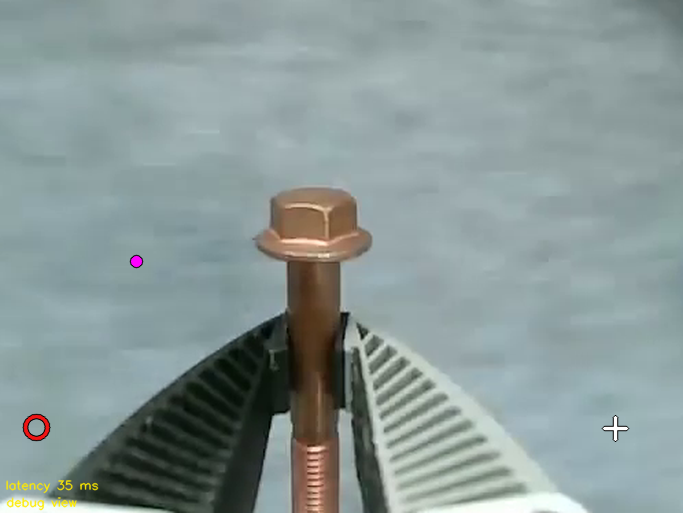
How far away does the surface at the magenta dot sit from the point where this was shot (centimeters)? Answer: 18.6
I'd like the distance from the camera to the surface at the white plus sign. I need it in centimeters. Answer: 16.2
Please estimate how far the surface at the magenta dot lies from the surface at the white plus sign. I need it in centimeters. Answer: 14.1
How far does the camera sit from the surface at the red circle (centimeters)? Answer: 19.3
